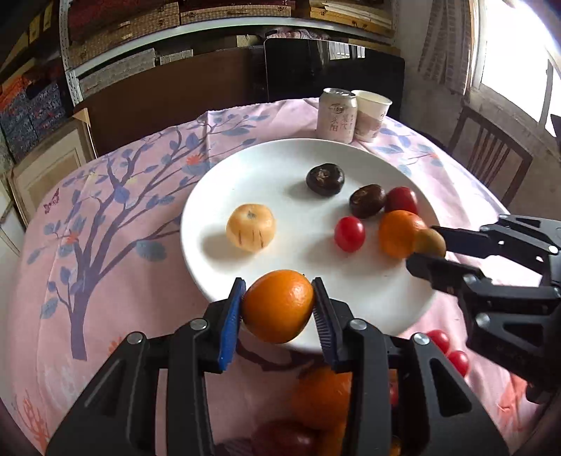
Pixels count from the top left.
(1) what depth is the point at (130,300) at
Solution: Approximately 15.9 cm
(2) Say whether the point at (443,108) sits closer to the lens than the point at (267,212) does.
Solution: No
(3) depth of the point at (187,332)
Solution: Approximately 7.0 cm
